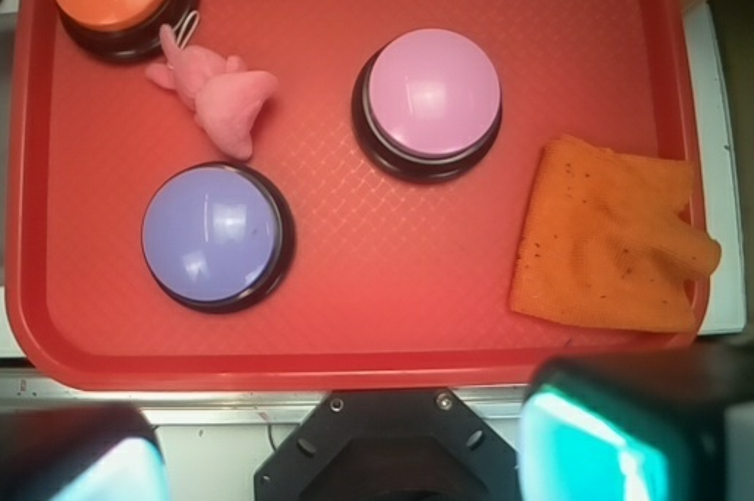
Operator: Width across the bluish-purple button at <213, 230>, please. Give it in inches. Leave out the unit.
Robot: 3.2
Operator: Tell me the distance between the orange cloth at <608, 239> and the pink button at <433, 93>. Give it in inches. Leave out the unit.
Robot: 5.1
